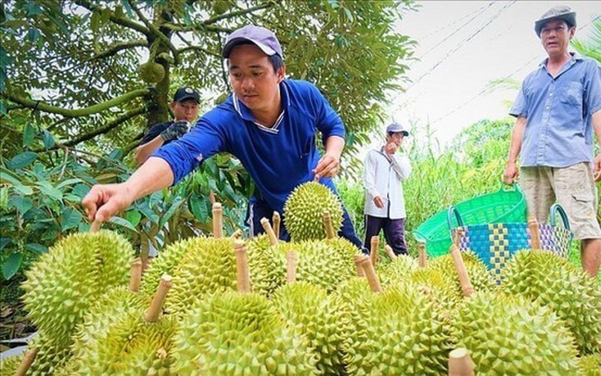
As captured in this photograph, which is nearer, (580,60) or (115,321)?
(115,321)

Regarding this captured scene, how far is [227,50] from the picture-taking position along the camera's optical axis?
122 centimetres

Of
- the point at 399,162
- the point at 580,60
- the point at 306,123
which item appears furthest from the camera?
the point at 399,162

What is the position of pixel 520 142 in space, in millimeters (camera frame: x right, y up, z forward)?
(1210, 252, 2568)

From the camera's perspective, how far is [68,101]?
12.2 feet

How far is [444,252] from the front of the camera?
2.25m

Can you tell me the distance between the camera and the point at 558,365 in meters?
0.52

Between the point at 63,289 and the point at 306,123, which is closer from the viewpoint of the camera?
the point at 63,289

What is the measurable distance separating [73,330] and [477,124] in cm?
907

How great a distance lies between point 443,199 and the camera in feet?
16.9

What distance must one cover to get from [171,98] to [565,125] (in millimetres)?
3283

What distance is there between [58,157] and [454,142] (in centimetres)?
490

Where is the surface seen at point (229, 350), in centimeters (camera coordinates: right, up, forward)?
(-8, -18, 52)

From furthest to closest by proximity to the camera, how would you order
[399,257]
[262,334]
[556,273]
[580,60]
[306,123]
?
[580,60] > [306,123] > [399,257] > [556,273] > [262,334]

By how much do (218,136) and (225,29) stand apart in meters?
2.35

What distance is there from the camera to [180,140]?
3.95ft

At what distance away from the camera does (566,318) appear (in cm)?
69

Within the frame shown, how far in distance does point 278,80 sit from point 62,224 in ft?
2.44

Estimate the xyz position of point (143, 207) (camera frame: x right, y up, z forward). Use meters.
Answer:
(-0.53, -0.07, 1.59)

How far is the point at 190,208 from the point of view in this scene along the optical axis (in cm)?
177

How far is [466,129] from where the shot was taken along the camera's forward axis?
26.5ft

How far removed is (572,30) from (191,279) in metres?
2.40

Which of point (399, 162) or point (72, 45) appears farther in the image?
point (399, 162)
